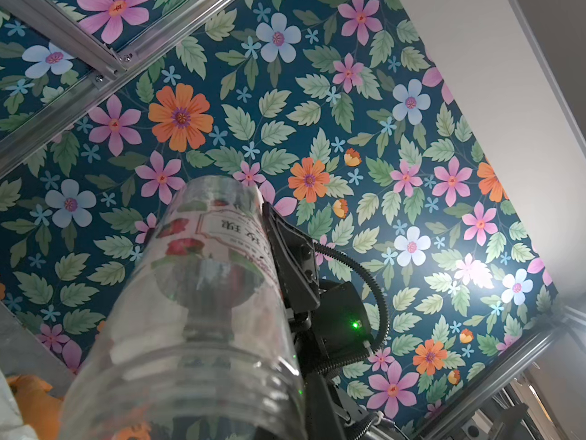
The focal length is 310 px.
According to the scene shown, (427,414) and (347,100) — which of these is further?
(427,414)

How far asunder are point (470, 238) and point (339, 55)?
1.628 feet

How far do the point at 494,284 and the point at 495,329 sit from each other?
0.12m

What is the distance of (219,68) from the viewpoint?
1.916 ft

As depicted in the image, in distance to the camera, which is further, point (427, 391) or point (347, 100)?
point (427, 391)

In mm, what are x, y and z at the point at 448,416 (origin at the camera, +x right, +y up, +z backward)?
(390, -461, -753)

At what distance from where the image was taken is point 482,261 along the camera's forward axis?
0.73 meters

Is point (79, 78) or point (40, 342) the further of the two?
point (40, 342)

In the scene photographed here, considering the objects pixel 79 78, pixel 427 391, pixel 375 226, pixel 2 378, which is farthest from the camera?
pixel 427 391

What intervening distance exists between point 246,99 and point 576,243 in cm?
91.2

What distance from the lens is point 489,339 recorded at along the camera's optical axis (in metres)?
0.76

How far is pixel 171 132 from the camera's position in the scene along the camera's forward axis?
59.0 centimetres

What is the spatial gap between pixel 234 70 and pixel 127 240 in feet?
1.22

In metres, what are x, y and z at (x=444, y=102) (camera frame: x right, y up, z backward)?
(0.336, 0.244, -0.660)

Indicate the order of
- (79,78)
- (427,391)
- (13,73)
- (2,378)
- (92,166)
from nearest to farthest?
(2,378) < (13,73) < (79,78) < (92,166) < (427,391)

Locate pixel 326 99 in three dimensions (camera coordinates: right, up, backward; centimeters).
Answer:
(6.9, 23.1, -62.1)

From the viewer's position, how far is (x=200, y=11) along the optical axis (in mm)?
547

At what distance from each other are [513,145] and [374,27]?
1.443 ft

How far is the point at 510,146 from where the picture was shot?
72.5 centimetres

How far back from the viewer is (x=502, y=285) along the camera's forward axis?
0.75 m

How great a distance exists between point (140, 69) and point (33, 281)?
1.390ft

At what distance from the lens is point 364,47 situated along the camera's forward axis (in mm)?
618

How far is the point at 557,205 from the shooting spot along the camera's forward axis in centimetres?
76.3
